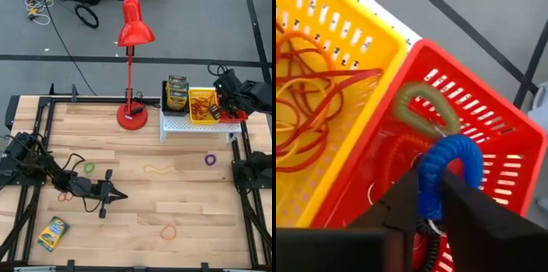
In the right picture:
Compute the left/right, up/down and forward/back components of the move to the yellow bin at (x=331, y=45), in the hand frame. A rough figure will do. Reply in plain English. 6 cm to the left, 6 cm up and 7 cm forward to reach the yellow bin at (x=331, y=45).
